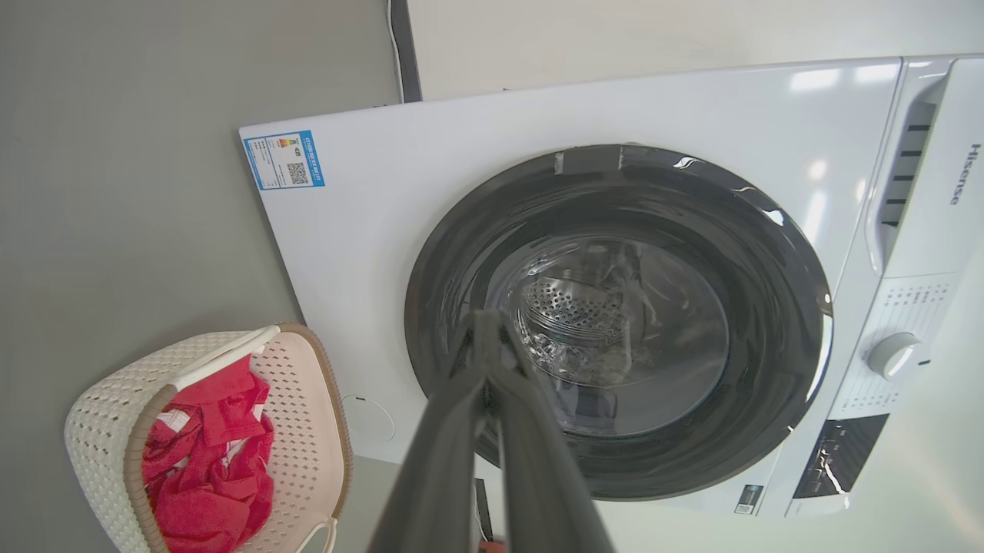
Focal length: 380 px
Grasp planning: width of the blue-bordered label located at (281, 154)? 2.6 inches.
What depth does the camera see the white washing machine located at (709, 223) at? 15.2 inches.
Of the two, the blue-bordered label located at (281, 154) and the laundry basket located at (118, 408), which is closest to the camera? The laundry basket.
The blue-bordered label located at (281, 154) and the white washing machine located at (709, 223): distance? 20.1 inches.
